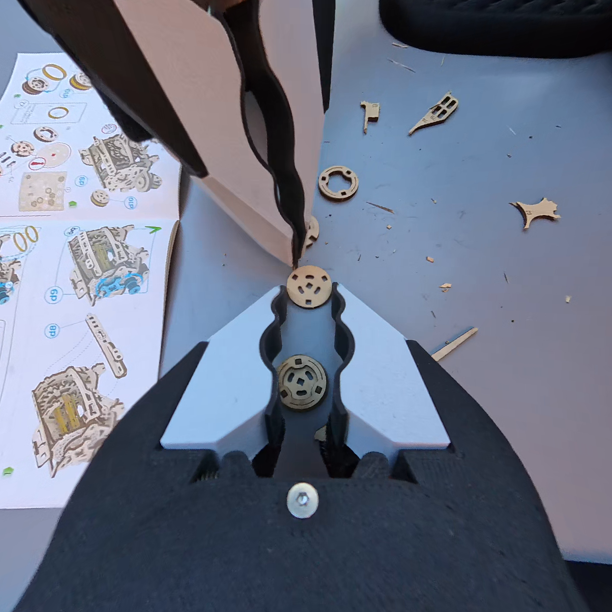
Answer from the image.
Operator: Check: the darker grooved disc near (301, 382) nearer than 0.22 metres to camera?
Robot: Yes
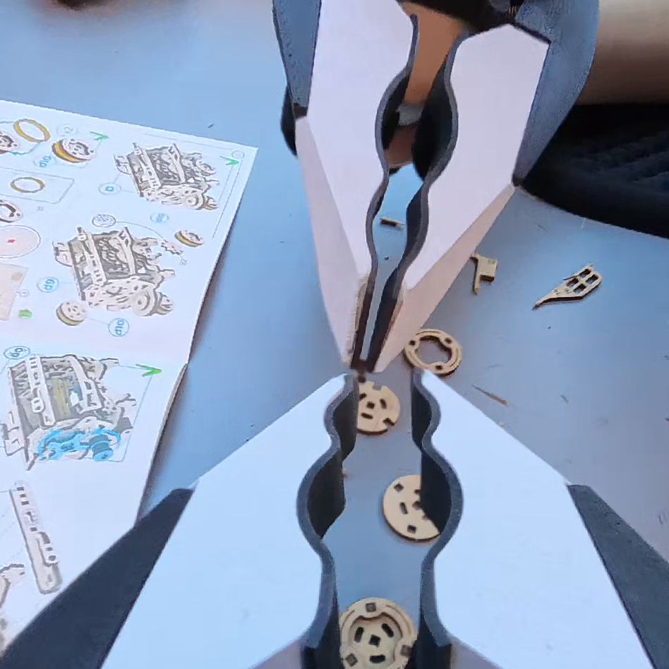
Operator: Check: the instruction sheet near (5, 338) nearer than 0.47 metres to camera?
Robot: Yes
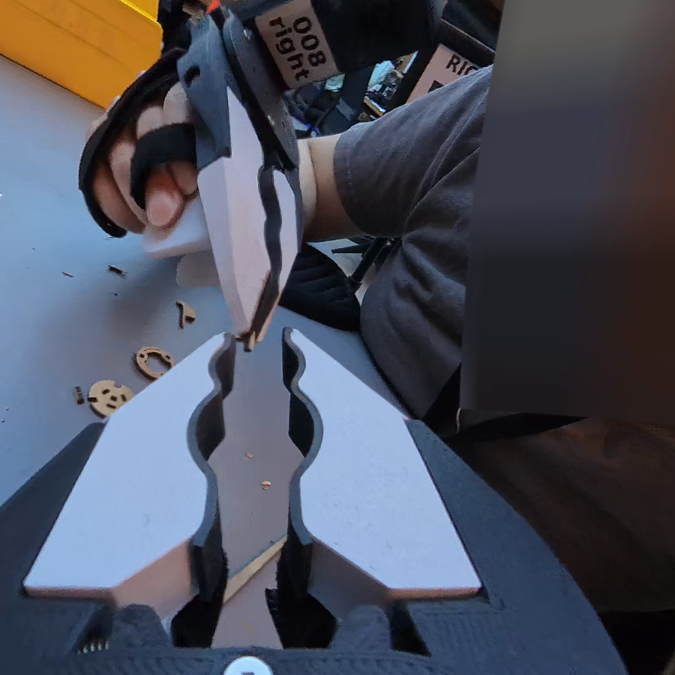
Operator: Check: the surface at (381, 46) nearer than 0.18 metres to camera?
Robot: No
